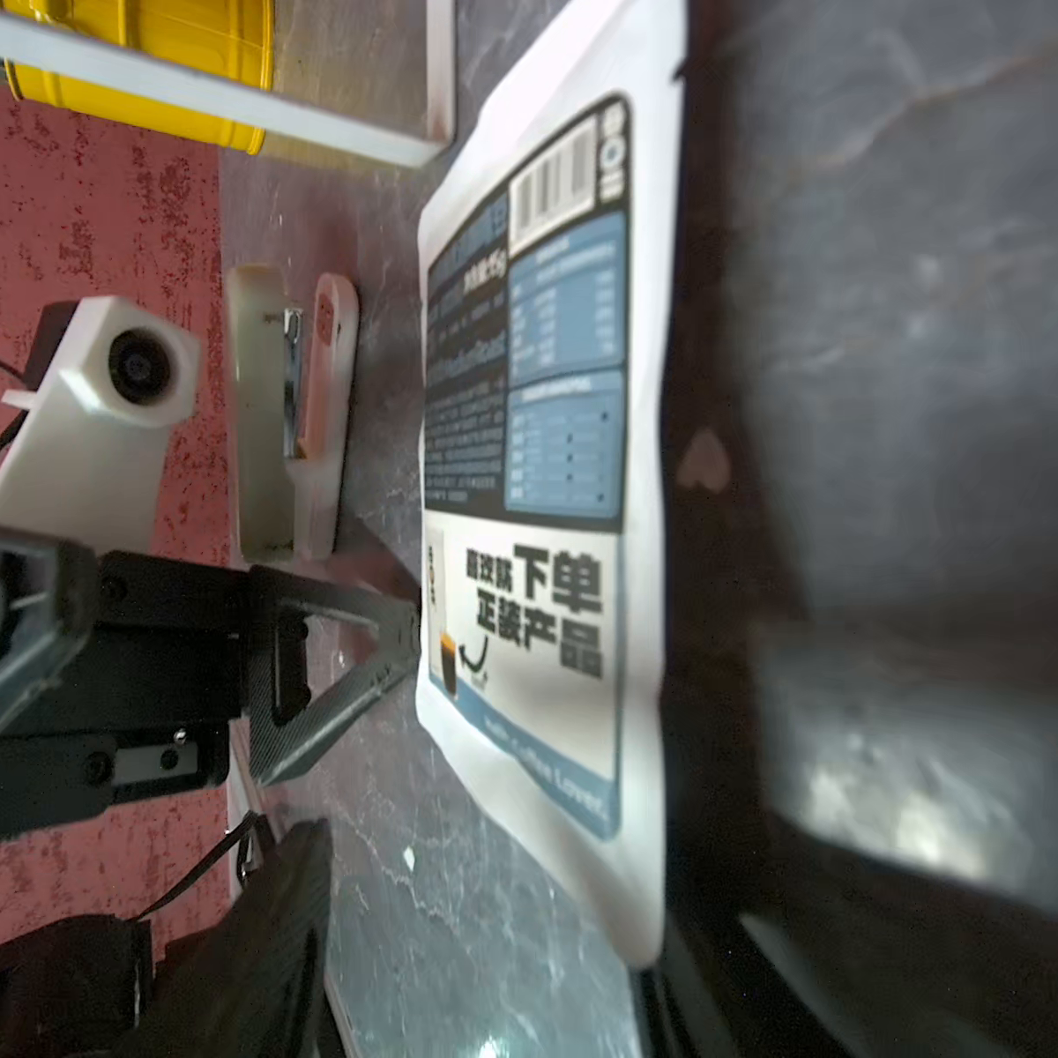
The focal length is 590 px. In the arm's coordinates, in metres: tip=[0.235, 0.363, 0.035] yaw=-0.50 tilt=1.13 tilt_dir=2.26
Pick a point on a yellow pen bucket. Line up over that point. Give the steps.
Yellow pen bucket: at (204, 34)
Spot straight below the gripper: (553, 827)
Error right in the picture: about -0.261 m
Error up in the picture: about 0.244 m
Picture right, in the arm's axes = (cos(yaw), sin(yaw)) = (cos(-0.50), sin(-0.50)) = (0.878, -0.479)
Picture up, in the arm's axes = (-sin(yaw), cos(yaw)) = (0.479, 0.878)
Move = error right * picture right + error up * picture up = -0.261 * (0.878, -0.479) + 0.244 * (0.479, 0.878) = (-0.112, 0.339) m
New position = tip + move = (0.235, 0.363) + (-0.112, 0.339) = (0.123, 0.702) m
Distance to move = sqrt((-0.112)^2 + 0.339^2) = 0.357 m
Already lined up (within 0.02 m)? 0.357 >= 0.02, so no
